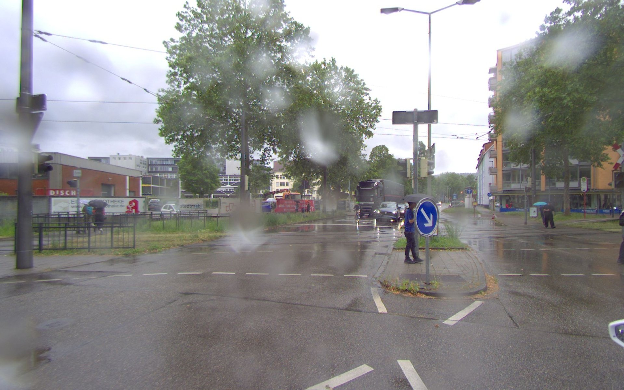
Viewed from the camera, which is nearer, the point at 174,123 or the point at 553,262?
the point at 553,262

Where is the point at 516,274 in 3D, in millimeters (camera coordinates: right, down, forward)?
(15631, 5742, 24765)

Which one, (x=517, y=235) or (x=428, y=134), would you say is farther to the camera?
(x=517, y=235)

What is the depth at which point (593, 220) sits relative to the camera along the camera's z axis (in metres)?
25.1

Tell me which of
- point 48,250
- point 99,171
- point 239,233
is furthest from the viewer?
point 99,171

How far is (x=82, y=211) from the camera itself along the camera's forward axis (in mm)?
17273

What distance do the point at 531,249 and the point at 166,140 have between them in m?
29.0

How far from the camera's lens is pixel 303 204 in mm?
40024

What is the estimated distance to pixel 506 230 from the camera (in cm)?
2519

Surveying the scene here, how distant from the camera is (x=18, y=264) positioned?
7997 millimetres

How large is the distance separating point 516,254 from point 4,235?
3183 centimetres

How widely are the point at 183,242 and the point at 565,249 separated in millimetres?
13496

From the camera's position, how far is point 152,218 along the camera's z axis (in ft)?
67.6

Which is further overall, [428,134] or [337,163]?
[337,163]

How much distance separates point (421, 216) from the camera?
19.0 ft

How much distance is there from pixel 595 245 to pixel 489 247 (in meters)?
9.29

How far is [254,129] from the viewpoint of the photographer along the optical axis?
73.7 feet

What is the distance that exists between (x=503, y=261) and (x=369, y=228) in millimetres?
4576

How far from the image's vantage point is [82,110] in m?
17.2

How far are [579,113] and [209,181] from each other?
4821 centimetres

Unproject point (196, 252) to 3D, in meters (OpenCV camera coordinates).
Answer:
(-5.34, 2.37, 14.43)

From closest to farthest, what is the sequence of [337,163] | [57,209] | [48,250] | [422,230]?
[422,230] < [48,250] < [57,209] < [337,163]

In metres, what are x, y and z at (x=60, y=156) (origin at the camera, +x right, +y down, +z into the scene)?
(-19.26, -2.95, 24.31)
